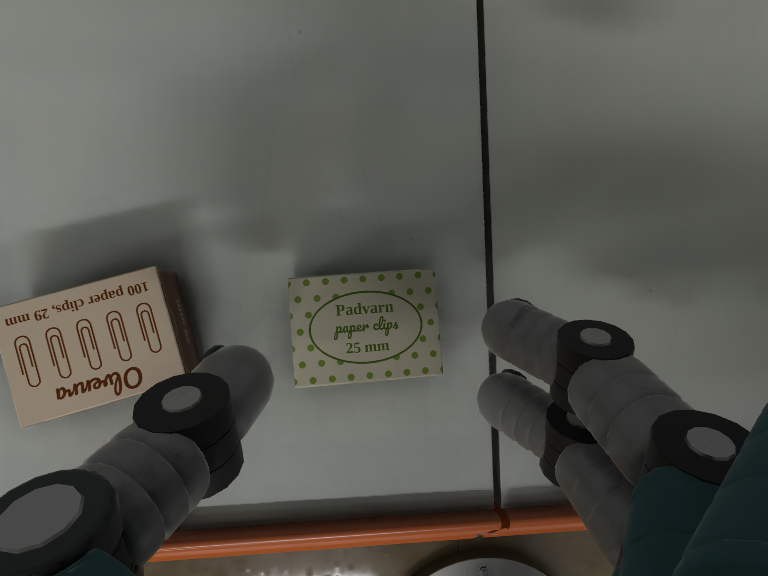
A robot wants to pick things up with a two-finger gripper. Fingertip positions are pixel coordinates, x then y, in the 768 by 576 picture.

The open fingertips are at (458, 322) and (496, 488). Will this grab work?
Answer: No

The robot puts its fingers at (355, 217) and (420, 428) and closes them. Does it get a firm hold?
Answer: Yes

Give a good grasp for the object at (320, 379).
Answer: [[361, 243], [367, 410]]

